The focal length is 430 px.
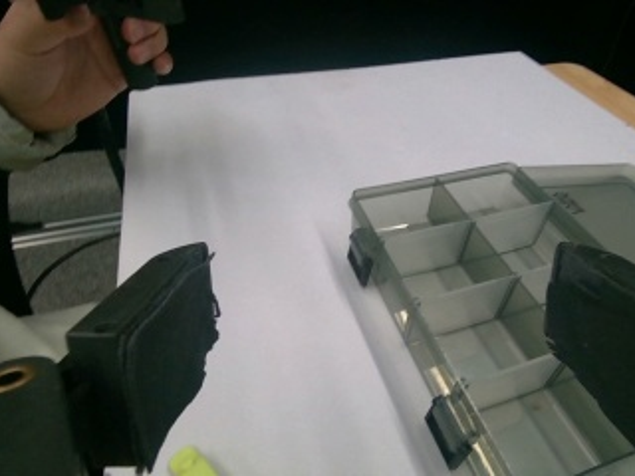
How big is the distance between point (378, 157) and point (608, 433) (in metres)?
0.265

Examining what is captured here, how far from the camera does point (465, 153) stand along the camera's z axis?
15.42 inches

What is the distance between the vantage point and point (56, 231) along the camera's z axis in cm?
126.5

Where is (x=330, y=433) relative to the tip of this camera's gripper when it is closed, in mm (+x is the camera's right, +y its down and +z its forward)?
(-8, 89, 103)

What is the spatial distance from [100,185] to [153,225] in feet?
4.287

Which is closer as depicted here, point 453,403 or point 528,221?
point 453,403

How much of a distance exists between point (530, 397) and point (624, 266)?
17.5 centimetres

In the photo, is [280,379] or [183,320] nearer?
[183,320]

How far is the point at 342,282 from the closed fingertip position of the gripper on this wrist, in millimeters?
173

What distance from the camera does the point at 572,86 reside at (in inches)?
20.93

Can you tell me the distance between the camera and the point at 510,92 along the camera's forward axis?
0.481 meters

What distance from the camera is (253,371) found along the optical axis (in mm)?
239

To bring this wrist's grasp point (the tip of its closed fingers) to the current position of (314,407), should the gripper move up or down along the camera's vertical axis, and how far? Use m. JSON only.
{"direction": "down", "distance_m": 0.080}

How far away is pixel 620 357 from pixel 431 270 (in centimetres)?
21.7

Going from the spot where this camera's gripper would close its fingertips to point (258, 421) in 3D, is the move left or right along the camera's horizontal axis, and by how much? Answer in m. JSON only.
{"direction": "left", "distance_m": 0.044}

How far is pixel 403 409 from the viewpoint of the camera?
22.3cm

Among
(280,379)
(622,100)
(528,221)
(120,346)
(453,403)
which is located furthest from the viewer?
(622,100)

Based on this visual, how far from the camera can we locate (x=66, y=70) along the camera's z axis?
31.2 centimetres

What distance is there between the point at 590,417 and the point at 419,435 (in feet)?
0.274

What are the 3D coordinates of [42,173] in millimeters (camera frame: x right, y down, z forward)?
(-938, -221, 1514)

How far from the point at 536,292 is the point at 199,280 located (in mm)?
226

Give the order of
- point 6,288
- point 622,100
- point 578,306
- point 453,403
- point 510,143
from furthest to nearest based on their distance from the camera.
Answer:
point 622,100, point 6,288, point 510,143, point 453,403, point 578,306

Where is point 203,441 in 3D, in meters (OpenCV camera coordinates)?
(-0.056, 0.100, 0.214)

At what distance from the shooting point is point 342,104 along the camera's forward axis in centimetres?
45.7

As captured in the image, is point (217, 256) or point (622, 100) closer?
point (217, 256)

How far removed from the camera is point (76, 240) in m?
1.267

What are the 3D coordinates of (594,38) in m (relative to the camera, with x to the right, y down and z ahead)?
(0.776, -0.560, 1.160)
